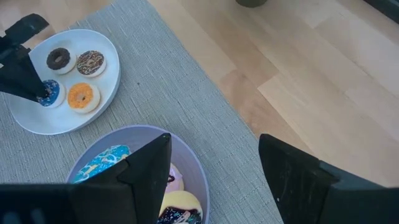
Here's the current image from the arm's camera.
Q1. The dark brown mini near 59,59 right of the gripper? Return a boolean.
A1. false

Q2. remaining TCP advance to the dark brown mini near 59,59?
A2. 10.7 inches

